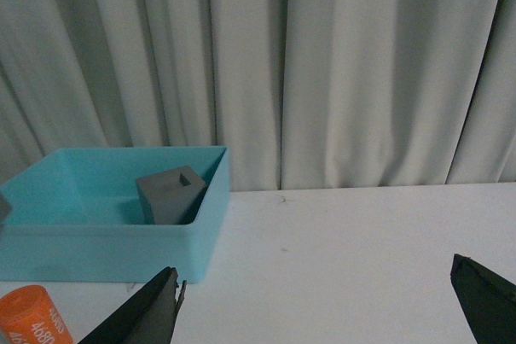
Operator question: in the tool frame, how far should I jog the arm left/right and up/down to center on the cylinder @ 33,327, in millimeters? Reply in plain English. Shift 242 mm to the left and 208 mm down.
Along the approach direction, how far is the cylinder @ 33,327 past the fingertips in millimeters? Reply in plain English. 142 mm in the pointing direction.
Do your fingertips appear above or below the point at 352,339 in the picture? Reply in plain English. The fingertips appear above the point at 352,339 in the picture.
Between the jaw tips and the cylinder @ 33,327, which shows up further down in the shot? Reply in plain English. In the shot, the cylinder @ 33,327 appears further down.
